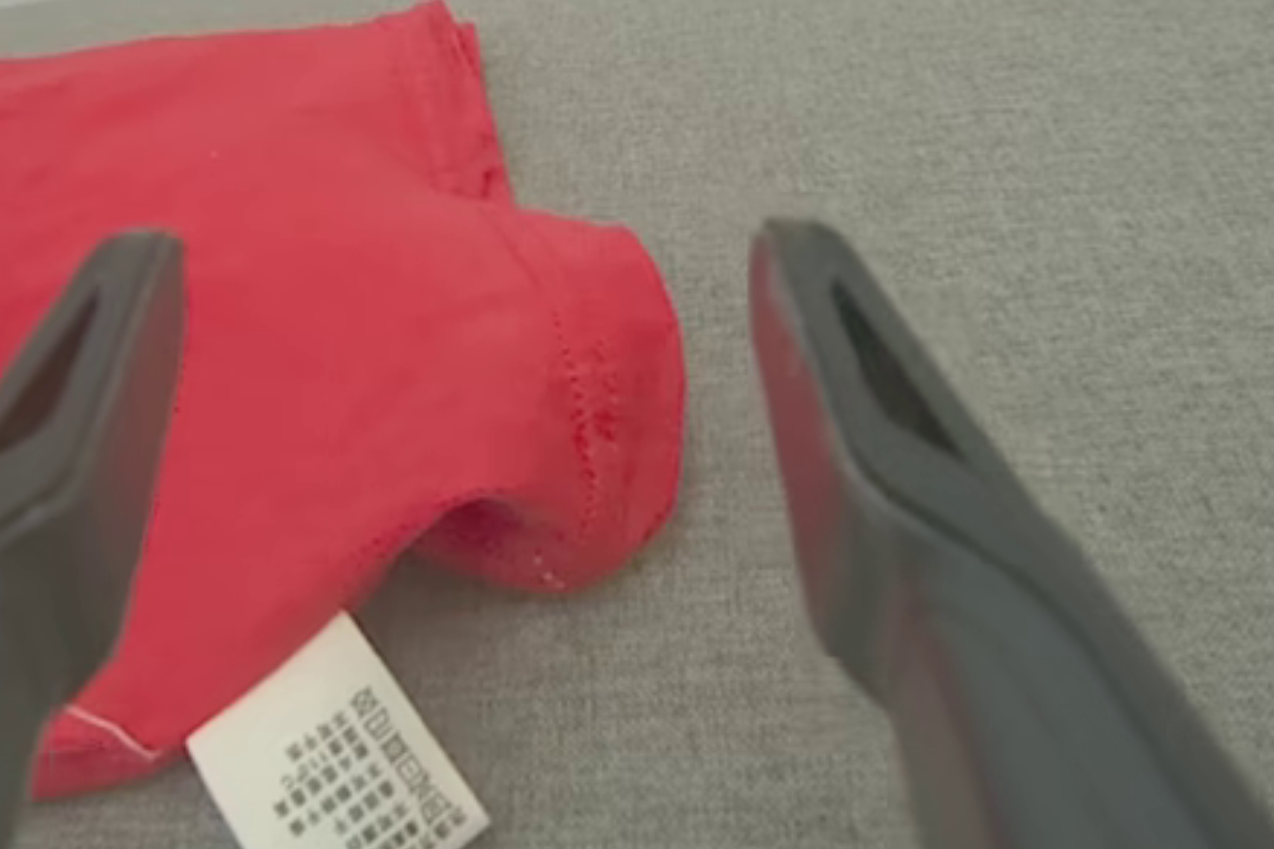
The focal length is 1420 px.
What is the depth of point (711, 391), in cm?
23.4
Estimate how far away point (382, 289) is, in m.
0.215
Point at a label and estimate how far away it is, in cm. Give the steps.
Location: (327, 771)
Opposite edges: (245, 848), (421, 719)
Size in pixels = sqrt((421 - 245)^2 + (848 - 719)^2) = 218 px
True size: about 2.6 cm
Distance = focal length * true size / size in pixels = 1420 * 2.6 / 218 = 16.9 cm
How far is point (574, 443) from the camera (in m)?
0.191
